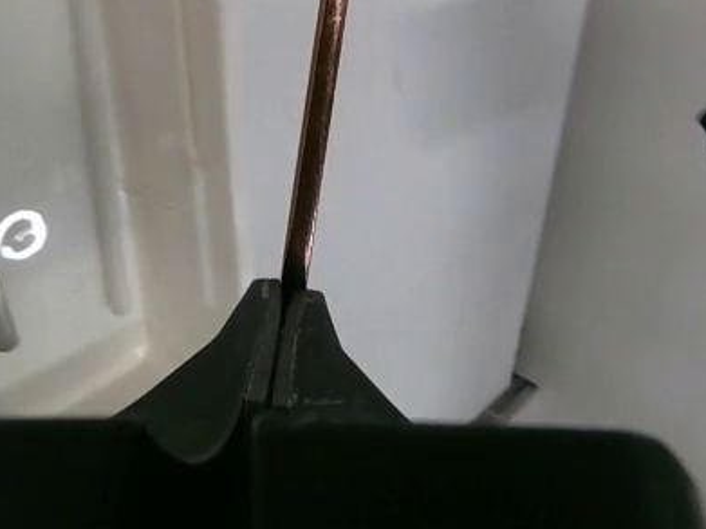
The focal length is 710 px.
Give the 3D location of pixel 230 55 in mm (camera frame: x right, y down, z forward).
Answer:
(-33, -57, 188)

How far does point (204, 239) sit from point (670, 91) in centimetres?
46.6

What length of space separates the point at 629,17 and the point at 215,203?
0.459 m

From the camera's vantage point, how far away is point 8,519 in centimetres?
3.1

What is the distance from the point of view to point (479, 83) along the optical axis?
1.415 ft

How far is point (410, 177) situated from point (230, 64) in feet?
0.750

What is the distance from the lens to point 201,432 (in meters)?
0.073

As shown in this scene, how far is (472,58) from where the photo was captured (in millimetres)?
412

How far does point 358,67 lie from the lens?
0.333 metres

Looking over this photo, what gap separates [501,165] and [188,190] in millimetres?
319

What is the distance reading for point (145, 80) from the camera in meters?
0.212

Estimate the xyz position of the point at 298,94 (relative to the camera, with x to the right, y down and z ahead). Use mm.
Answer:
(-24, -74, 306)

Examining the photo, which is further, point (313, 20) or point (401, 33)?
point (401, 33)

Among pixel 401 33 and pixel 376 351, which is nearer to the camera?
pixel 401 33

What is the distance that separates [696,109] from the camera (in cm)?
55.5

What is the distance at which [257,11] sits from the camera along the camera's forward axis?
26.9cm

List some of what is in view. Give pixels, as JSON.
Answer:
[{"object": "thin brown chopstick", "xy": [327, 53]}]

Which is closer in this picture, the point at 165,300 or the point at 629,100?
the point at 165,300
